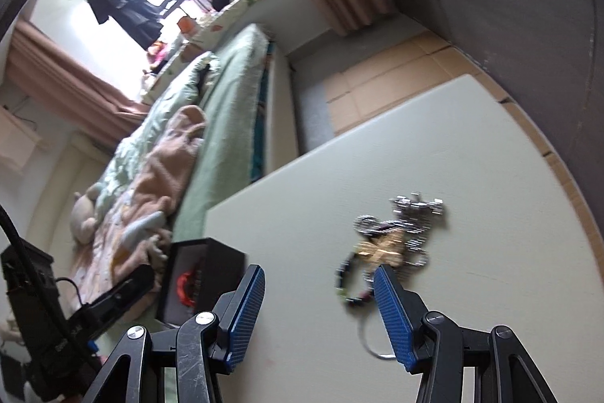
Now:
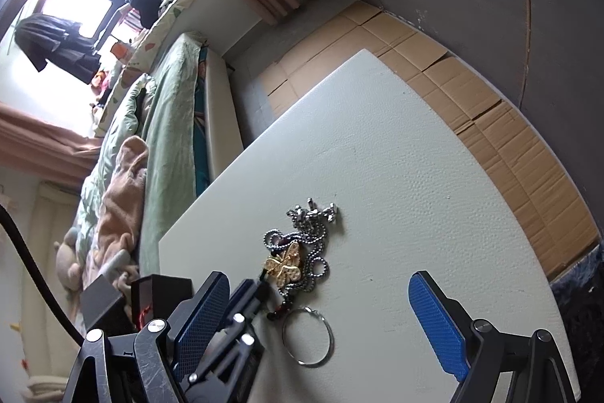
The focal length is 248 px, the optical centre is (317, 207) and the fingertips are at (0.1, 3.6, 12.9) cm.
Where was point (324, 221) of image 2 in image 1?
[429, 214]
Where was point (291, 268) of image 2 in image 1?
[390, 253]
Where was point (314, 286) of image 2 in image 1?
[409, 275]
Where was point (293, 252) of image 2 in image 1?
[396, 238]
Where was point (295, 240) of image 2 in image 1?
[398, 227]
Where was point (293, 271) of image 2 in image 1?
[392, 257]
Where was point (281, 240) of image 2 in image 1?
[380, 226]
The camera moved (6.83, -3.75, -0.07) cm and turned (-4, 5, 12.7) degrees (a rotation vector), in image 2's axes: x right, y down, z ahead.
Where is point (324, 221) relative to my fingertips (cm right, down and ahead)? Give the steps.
In image 1: (429, 214)
Lens distortion: too large to triangulate
Estimated depth: about 19.9 cm
Right of the camera = (x - centre x) * depth / focal length = (324 - 317) * 19.9 / 248 = 0.6 cm
Down from the camera = (y - centre y) * depth / focal length = (221 - 207) * 19.9 / 248 = 1.1 cm
From the fingertips = (right, down, depth) - fingertips = (0.6, 1.1, 19.9) - (0.1, 3.6, 12.9) = (0.5, -2.5, 7.0) cm
Between the fingers? no
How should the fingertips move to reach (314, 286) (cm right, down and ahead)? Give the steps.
In image 1: (409, 275)
Lens distortion: too large to triangulate
Estimated depth: about 19.1 cm
Right of the camera: about -0.2 cm
Down from the camera: about 6.3 cm
From the fingertips = (right, down, depth) - fingertips = (-0.2, 6.3, 19.1) - (0.1, 3.6, 12.9) = (-0.3, 2.7, 6.2) cm
Between the fingers? no
